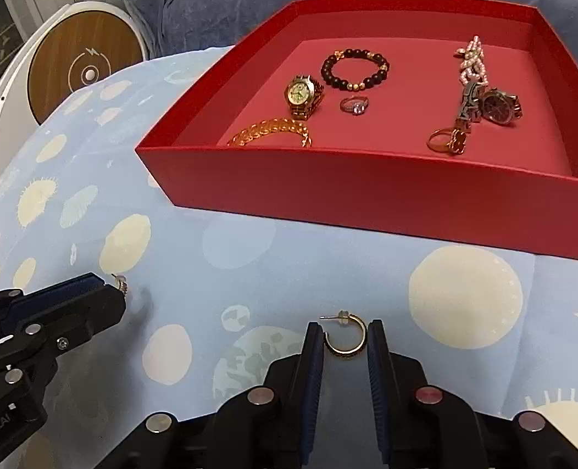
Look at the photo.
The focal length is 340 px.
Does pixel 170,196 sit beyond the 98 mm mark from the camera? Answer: Yes.
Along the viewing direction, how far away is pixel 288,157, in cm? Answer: The distance between the lens and pixel 288,157 is 13 cm.
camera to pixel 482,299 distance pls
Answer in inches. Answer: The range from the camera to pixel 482,299 is 5 in.
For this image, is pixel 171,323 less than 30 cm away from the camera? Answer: Yes.
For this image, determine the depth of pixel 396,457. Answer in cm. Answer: The distance between the lens and pixel 396,457 is 6 cm.
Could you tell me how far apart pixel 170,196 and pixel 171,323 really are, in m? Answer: From pixel 170,196 to pixel 171,323 it is 0.08 m.
